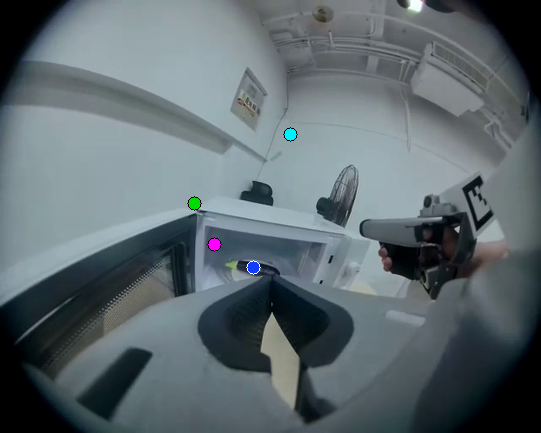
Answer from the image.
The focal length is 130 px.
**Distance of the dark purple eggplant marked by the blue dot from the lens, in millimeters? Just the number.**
351

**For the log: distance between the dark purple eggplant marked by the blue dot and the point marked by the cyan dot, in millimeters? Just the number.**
1903

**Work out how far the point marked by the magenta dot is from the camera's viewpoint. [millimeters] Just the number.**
464

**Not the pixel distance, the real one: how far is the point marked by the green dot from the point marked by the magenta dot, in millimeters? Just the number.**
811

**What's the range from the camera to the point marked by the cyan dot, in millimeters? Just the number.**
1677

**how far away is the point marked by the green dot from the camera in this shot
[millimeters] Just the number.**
1076

